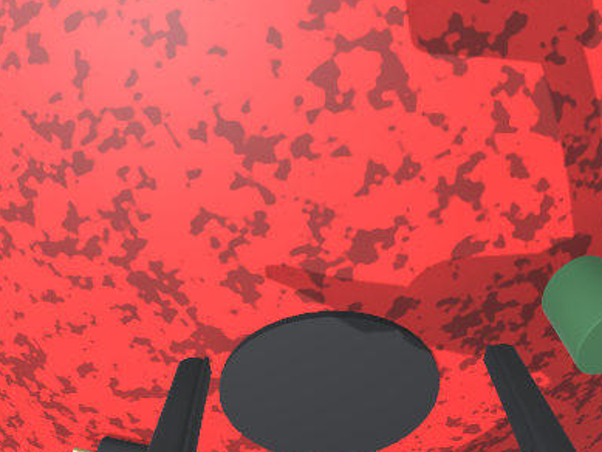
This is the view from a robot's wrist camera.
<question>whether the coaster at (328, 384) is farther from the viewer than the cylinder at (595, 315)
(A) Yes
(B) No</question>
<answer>A</answer>
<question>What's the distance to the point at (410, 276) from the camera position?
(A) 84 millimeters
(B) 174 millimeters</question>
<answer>B</answer>
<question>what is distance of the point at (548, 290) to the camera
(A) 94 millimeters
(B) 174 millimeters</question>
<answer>B</answer>
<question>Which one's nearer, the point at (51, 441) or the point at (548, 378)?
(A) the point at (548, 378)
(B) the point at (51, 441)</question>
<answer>A</answer>
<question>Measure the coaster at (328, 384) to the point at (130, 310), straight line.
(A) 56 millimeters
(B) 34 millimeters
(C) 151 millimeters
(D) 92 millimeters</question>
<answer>D</answer>
